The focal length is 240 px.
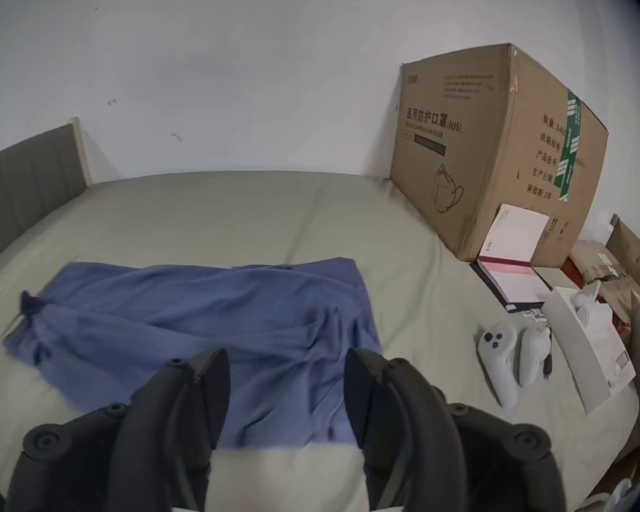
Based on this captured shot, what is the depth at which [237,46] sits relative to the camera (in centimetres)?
64.8

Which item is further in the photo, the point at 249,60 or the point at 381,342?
the point at 249,60

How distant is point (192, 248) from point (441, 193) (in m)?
0.639

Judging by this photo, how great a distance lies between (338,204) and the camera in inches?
27.14

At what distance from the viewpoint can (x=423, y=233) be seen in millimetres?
602

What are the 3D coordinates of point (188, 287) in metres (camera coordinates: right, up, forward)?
(-0.215, -0.053, 0.355)

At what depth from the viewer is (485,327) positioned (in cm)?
35.4

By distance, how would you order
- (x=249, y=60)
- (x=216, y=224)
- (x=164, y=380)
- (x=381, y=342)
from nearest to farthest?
(x=164, y=380)
(x=381, y=342)
(x=216, y=224)
(x=249, y=60)

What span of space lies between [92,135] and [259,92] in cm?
87.8

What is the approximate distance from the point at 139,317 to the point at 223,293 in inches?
5.53

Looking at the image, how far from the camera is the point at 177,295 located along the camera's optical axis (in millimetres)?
339

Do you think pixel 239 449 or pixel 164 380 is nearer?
pixel 164 380

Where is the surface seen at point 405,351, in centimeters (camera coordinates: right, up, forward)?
(12.1, -13.0, 30.8)

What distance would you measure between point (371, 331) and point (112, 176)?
52.11 inches

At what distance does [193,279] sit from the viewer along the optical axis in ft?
1.219

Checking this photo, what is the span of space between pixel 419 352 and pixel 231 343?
10.05 inches

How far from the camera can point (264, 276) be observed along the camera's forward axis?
35.8cm

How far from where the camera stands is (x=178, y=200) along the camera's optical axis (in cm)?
64.7

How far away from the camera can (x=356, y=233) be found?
0.562 m

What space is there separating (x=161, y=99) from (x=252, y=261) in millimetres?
889

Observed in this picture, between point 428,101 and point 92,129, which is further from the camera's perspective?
point 92,129

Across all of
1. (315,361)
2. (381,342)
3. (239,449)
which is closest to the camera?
(239,449)

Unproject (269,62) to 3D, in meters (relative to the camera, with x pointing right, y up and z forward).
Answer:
(-0.164, 0.731, 0.705)
